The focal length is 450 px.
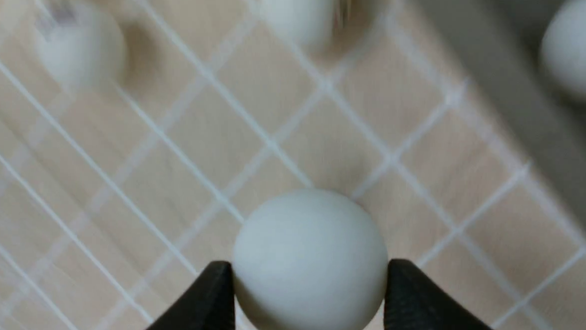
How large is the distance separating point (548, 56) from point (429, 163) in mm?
69

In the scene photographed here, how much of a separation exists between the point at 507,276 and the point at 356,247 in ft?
0.522

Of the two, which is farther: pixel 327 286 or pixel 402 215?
pixel 402 215

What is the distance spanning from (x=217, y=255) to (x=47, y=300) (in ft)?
0.354

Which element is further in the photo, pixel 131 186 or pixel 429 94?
pixel 131 186

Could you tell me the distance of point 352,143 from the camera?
9.05 inches

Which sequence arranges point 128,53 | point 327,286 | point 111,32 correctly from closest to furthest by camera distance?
point 327,286 → point 111,32 → point 128,53

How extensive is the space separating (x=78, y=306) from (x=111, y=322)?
0.021 meters

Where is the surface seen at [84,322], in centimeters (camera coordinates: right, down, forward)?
(-12.2, 9.2, 26.3)

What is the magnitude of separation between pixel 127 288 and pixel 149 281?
0.014 meters

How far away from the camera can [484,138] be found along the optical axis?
0.725 feet

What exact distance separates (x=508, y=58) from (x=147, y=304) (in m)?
0.221

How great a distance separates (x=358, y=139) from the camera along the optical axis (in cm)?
22.9

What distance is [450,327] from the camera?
8.1 cm

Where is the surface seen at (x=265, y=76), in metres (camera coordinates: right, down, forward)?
(-0.014, -0.045, 0.231)

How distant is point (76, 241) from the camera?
0.847 ft

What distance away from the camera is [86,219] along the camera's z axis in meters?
0.256

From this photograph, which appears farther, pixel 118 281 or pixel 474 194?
pixel 118 281

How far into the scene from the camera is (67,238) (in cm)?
25.9

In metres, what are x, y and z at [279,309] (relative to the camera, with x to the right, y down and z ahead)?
(-0.003, 0.032, 0.099)

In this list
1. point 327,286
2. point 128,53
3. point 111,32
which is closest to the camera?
point 327,286

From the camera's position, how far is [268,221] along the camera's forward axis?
0.356ft

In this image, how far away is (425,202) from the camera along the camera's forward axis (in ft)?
0.751
